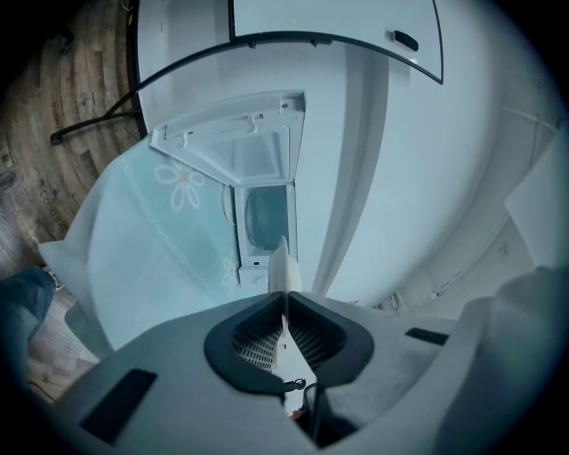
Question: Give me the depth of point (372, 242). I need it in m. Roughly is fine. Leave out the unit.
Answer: 1.06

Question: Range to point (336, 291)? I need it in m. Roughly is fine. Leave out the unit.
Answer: 1.75

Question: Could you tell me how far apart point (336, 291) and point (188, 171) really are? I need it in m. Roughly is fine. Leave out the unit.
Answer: 2.07

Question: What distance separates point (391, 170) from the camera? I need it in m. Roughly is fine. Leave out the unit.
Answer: 0.64

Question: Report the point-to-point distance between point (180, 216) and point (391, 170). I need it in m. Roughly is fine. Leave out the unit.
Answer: 1.00

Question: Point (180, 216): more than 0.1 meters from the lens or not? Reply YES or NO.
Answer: YES

